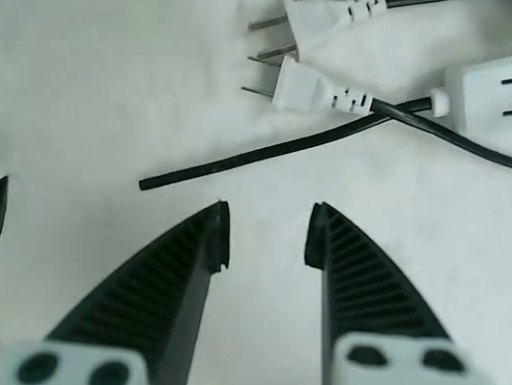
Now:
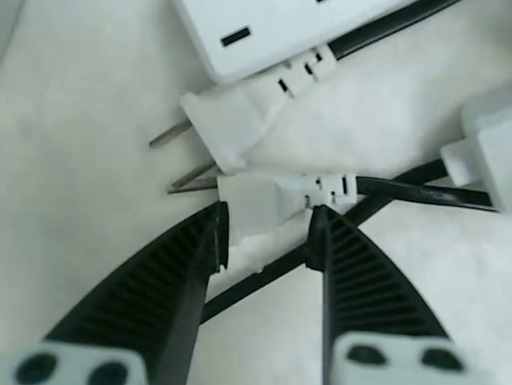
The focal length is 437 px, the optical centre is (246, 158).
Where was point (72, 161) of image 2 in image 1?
[179, 4]
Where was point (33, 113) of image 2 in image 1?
out of view
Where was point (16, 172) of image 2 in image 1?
out of view
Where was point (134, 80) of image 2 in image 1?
out of view
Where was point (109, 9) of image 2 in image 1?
out of view
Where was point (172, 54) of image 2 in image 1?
out of view
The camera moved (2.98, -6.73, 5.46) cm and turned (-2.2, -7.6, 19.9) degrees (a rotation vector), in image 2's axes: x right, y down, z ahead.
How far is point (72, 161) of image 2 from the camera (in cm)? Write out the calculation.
Match in image 1: (179, 4)
Lens distortion: small
With the camera's turn undone = (179, 4) rotated by (2.2, 7.6, -19.9) degrees = (185, 10)
Parallax in y = 10 - 161 = -151 px
Pixels from centre = 10 - 158 = -148 px
Depth = (focal length * move down - pixels from centre * move ahead) / parallax = (437 * (-6.73) - (-148) * 5.46) / (-151) = (-2941.01 - (-808.08)) / (-151) = -2132.93 / (-151) = 14.1 cm
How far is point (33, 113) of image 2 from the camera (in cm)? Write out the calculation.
Match in image 1: out of view, so can't triangulate
Estimated depth ~ 14.0 cm
